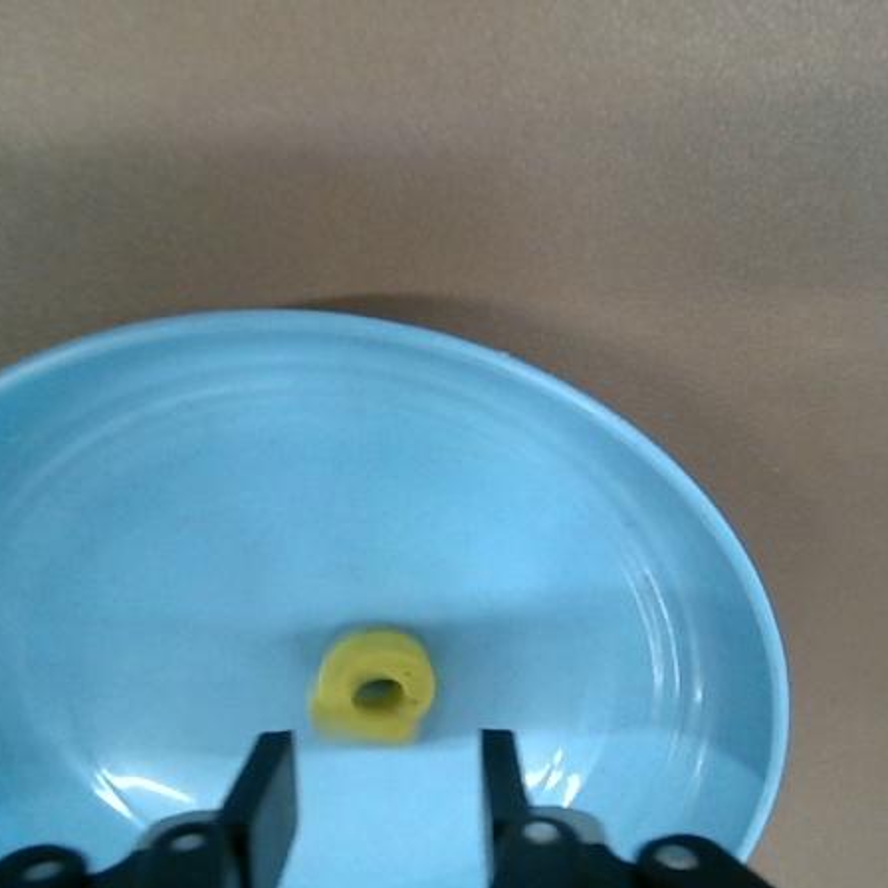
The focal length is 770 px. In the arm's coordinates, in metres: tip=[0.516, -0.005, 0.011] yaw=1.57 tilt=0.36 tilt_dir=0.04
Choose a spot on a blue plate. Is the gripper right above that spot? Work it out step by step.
Blue plate: pixel (34, 514)
Where the gripper would land: (390, 730)
Error right in the image ≈ -0.065 m
Error up in the image ≈ 0.060 m
Image right, in the arm's axes = (cos(yaw), sin(yaw)) = (cos(1.57), sin(1.57)) = (0.001, 1.000)
Image up, in the arm's axes = (-sin(yaw), cos(yaw)) = (-1.000, 0.001)
Move = error right × image right + error up × image up = -0.065 × (0.001, 1.000) + 0.060 × (-1.000, 0.001) = (-0.060, -0.065) m
Target = tip + move = (0.516, -0.005) + (-0.060, -0.065) = (0.456, -0.070) m
Distance to move = √((-0.060)² + (-0.065)²) = 0.088 m
Lined up (within 0.02 m)? 0.088 ≥ 0.02, so no
